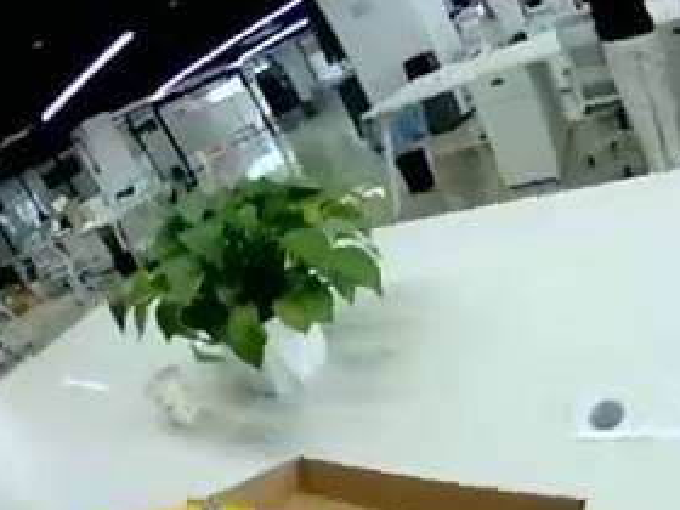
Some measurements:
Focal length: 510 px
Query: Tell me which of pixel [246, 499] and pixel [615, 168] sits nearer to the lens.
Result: pixel [246, 499]
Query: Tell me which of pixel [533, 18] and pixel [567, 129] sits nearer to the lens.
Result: pixel [567, 129]
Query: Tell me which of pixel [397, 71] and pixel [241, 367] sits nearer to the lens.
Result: pixel [241, 367]
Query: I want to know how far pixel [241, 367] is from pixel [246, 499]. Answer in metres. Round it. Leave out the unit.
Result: 0.3
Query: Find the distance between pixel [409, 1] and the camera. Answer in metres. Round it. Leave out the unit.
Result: 5.0
